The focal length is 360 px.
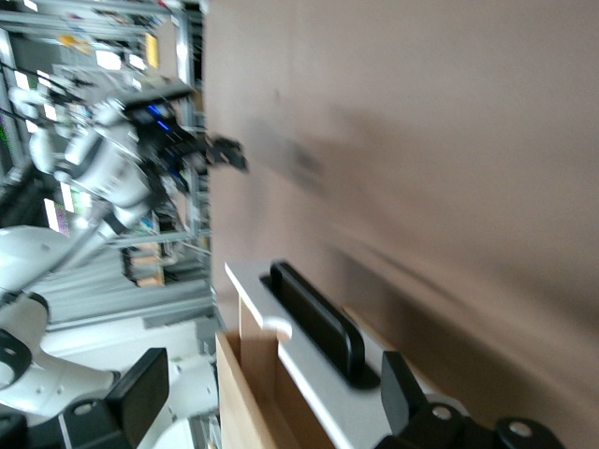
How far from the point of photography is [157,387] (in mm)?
138

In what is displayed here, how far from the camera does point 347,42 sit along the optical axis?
0.490 metres

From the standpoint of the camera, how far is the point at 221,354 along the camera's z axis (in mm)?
477

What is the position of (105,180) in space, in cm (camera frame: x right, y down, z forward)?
(-28.7, -6.7, 52.4)

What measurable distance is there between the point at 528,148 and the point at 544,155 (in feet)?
0.047

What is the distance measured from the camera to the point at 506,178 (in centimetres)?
30.2

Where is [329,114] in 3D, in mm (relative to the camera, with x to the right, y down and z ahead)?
(43, -172, 557)

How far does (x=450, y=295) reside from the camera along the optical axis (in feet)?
1.226

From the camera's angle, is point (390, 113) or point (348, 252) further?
point (348, 252)

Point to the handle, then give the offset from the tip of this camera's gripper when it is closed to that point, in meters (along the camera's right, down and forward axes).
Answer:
(319, 324), offset (0.026, 0.027, 0.156)

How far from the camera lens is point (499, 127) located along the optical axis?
30.4cm

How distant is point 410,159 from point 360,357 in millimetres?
232

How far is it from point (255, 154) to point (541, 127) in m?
0.704

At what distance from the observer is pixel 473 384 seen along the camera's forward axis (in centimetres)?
35.9

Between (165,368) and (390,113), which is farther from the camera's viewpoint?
(390,113)

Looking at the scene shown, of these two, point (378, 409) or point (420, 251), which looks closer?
point (378, 409)

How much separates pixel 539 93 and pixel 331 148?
32.1cm

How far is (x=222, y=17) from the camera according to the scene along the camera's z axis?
3.382 ft
